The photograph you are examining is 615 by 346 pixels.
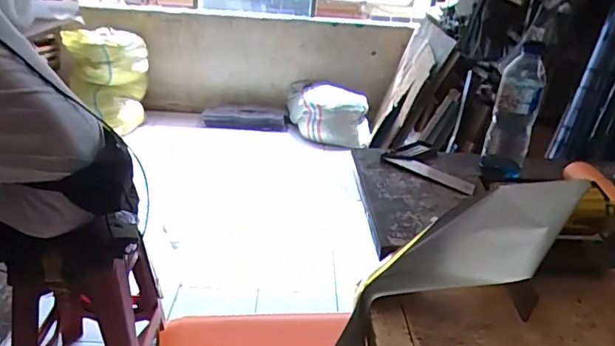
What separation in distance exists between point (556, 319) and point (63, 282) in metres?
1.069

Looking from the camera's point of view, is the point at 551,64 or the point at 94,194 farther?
the point at 551,64

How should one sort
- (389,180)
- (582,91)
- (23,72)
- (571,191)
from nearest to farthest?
(571,191) → (389,180) → (23,72) → (582,91)

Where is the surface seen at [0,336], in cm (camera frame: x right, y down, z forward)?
(-102.0, 54.4, 163.3)

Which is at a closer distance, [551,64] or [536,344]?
[536,344]

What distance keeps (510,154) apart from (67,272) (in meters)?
0.991

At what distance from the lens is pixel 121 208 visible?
1.195m

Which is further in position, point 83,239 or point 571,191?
point 83,239

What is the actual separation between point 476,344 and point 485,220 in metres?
0.146

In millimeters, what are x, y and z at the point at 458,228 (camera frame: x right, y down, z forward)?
(172, 63, 559)

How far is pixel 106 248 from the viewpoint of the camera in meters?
1.159

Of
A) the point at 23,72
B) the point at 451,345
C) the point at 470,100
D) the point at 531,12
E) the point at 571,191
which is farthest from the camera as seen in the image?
the point at 470,100

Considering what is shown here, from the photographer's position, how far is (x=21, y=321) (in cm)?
120.8

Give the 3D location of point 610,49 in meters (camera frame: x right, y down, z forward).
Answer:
(1.200, -0.488, 1.949)

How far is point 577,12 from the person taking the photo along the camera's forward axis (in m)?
2.137

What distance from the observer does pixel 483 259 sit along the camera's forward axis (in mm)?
534

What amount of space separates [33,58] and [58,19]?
1129 mm

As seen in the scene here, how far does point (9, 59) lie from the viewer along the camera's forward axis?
3.449 ft

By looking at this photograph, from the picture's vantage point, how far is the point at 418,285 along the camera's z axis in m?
0.513

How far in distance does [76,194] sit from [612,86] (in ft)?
6.710

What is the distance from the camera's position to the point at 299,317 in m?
1.077

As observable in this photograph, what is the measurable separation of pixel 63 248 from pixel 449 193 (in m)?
0.861

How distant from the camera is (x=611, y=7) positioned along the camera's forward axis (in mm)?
1868
